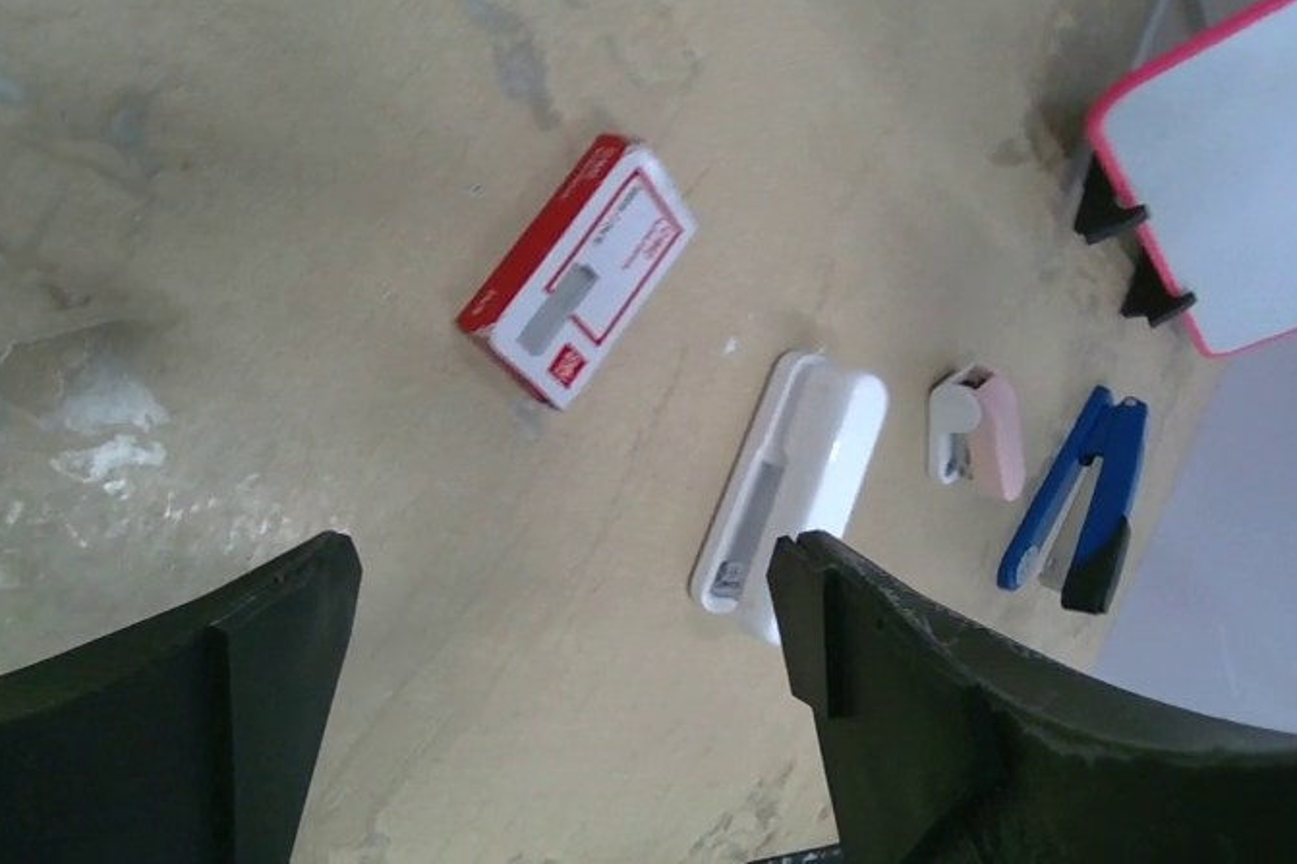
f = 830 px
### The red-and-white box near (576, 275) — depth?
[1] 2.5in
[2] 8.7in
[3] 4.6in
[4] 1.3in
[2]

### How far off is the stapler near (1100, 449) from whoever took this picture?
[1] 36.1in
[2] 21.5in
[2]

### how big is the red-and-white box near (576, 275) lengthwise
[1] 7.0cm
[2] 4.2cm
[1]

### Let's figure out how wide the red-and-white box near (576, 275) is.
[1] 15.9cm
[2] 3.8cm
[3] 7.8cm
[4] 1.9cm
[2]

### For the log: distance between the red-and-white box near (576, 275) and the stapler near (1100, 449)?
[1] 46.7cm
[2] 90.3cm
[1]

